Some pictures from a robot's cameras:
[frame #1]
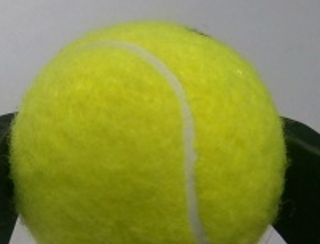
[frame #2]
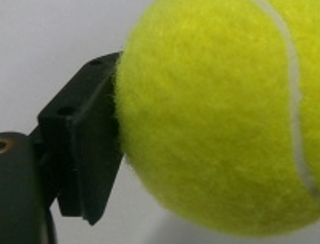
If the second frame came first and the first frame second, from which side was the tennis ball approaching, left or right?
right
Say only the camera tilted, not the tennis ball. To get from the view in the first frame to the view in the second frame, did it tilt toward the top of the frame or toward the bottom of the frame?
toward the bottom of the frame
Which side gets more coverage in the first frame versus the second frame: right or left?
right
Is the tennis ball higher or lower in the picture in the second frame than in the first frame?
higher
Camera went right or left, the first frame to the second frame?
left
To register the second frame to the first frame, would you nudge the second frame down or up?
down
